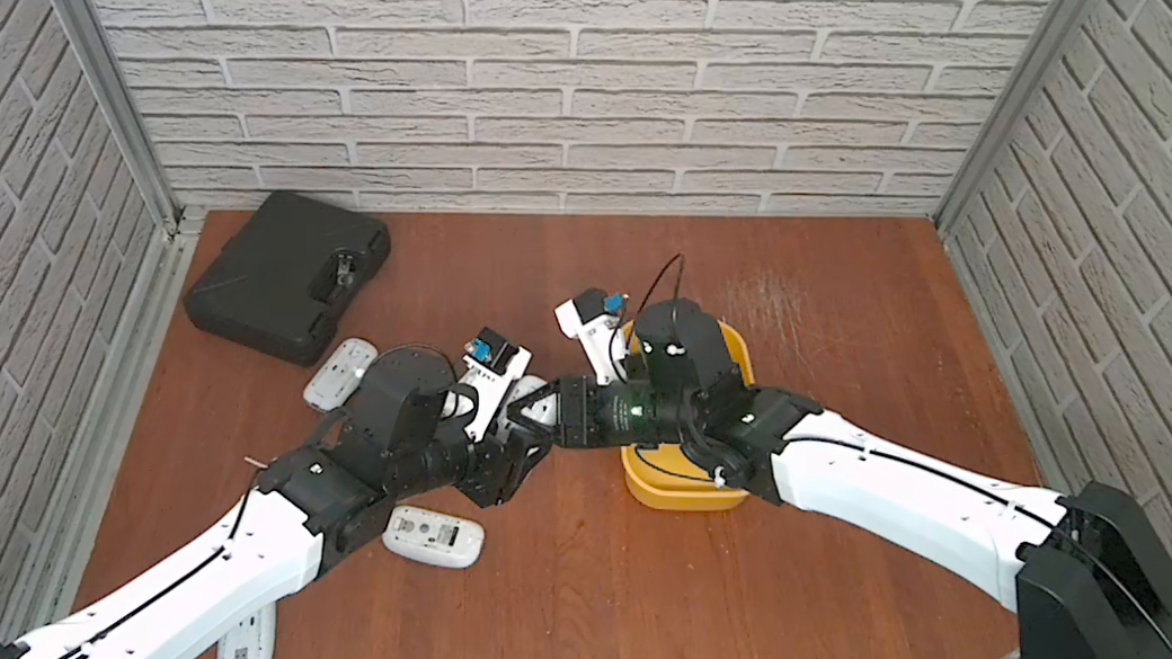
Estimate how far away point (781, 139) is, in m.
1.161
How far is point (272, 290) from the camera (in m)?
1.064
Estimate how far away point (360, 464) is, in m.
0.613
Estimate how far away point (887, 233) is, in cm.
122.1
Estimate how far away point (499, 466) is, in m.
0.702
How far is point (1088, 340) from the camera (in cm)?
96.4
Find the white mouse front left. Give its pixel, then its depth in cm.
(248, 656), 81.5 cm
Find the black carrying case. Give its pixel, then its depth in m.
(278, 285), 1.070 m
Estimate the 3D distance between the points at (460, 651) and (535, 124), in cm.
68.7
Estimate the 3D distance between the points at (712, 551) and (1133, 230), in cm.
58.0
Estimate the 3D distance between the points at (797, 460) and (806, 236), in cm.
70.9
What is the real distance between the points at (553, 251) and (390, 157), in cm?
27.6
